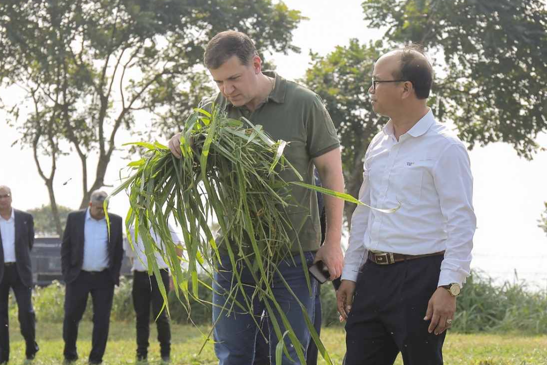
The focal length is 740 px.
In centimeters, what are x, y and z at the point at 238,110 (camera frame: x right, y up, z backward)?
(-17, 35, -359)

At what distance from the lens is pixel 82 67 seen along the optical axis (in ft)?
52.2

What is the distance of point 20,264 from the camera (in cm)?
906

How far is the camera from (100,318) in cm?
877

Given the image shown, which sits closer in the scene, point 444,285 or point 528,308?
point 444,285

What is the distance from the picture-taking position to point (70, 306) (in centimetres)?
894

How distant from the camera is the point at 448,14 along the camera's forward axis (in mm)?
14015

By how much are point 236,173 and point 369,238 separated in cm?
75

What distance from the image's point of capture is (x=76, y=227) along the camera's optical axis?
354 inches

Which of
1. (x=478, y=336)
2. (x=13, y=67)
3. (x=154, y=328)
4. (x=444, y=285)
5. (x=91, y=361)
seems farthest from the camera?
(x=13, y=67)

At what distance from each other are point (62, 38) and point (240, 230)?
42.2ft

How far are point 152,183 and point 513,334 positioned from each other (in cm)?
955

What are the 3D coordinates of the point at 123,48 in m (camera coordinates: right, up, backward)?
(-3.28, 2.94, -16.06)

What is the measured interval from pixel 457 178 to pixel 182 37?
13.1 m

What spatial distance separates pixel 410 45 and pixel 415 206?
0.81 m

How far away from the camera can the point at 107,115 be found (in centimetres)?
1731

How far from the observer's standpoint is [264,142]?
10.4 feet

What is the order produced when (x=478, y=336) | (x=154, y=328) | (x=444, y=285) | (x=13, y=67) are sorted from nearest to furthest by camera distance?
1. (x=444, y=285)
2. (x=478, y=336)
3. (x=154, y=328)
4. (x=13, y=67)

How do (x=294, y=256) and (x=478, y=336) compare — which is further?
(x=478, y=336)

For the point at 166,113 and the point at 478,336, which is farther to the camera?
the point at 166,113

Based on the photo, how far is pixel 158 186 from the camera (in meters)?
3.13

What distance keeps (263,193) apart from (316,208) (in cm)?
51

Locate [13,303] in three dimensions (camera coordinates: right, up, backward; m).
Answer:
(-5.83, -2.72, -16.39)
